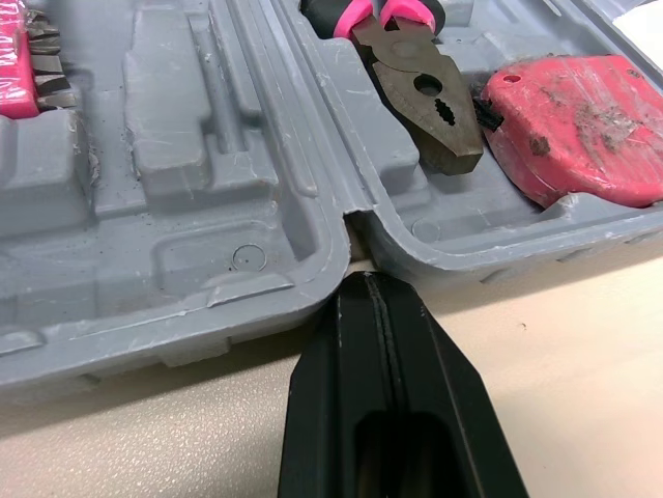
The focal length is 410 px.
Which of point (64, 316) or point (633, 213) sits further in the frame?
point (633, 213)

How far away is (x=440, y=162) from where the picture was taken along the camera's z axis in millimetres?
109

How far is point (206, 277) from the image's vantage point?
0.09 m

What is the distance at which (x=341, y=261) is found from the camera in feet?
0.26

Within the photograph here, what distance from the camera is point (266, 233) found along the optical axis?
10.0cm

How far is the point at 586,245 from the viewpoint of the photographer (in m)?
0.10

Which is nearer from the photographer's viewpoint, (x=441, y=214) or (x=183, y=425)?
(x=183, y=425)

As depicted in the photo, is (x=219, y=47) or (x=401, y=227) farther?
(x=219, y=47)

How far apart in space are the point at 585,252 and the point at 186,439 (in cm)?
10.5

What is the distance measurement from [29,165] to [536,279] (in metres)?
0.12

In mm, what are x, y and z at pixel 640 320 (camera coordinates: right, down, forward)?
(83, 19, 106)

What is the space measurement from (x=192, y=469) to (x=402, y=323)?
4.8 centimetres

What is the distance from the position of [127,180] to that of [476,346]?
0.307ft

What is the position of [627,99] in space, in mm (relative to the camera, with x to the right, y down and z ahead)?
(92, -47, 124)

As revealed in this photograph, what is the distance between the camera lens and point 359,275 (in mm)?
91

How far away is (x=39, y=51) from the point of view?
105mm

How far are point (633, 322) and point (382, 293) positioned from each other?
0.07 meters

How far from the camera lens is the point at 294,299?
0.242 feet

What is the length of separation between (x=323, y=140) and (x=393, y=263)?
35 mm

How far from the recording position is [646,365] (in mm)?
100

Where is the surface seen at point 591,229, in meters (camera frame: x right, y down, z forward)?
(0.062, -0.005, 0.095)
